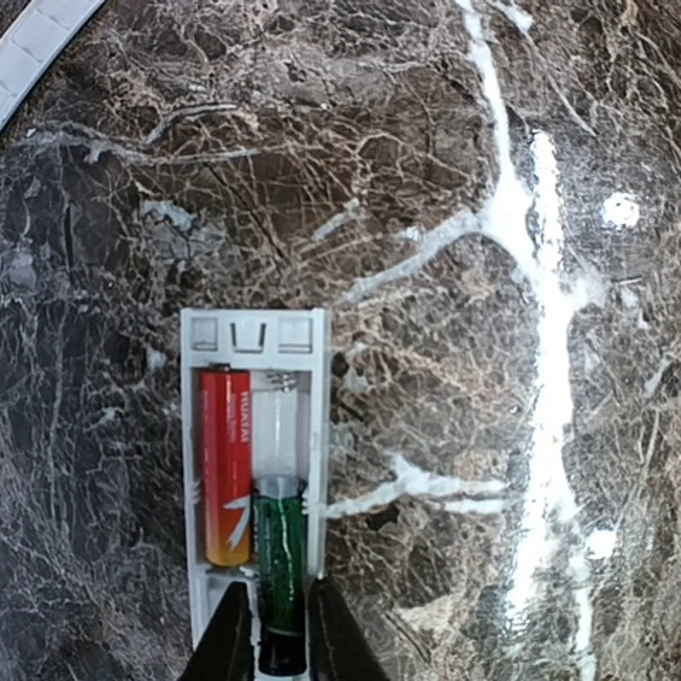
If you cut the photo vertically between the red battery seen at (223, 389) and the white strip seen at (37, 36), would the white strip be on the right-hand piece?
Answer:
no
Suppose a detector swapped the horizontal pixel positions of the red battery seen at (223, 389) and the white strip, with x growing rightward. Would the x-value it gives the white strip be too small or too large?
Answer:
too large
